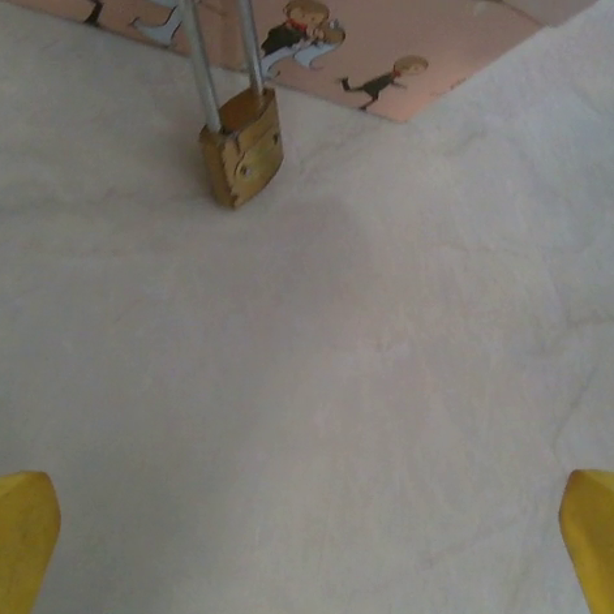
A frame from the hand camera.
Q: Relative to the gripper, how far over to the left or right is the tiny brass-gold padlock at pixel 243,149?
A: Left 0.018m
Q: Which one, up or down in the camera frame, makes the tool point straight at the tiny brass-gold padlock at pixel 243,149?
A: Up
